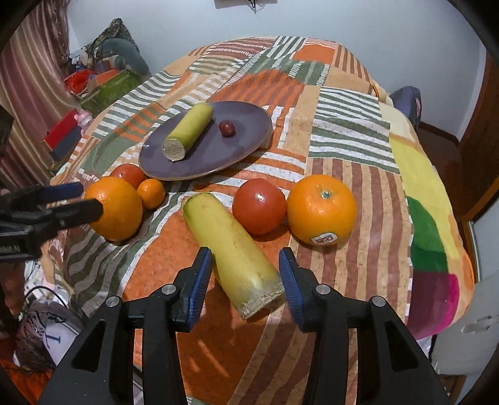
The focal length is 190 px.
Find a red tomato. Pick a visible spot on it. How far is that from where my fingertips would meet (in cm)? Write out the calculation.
Where the fingertips would meet: pixel (245, 259), depth ≈ 12.9 cm
Red tomato: pixel (259, 204), depth ≈ 14.3 cm
Ahead = object depth − fingertip depth = 14.3 − 12.9 = 1.4 cm
Right of the fingertips ≈ 1.0 cm
Down from the fingertips ≈ -3.8 cm
Total distance = √(ahead² + right² + down²) = √(1.4² + 1.0² + (-3.8)²) = 4.2 cm
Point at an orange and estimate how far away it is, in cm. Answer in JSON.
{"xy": [321, 204], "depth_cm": 13.6}
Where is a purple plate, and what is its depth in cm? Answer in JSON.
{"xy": [214, 152], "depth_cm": 23.8}
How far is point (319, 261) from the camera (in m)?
0.144
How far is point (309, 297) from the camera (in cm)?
7.3
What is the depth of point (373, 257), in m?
0.143
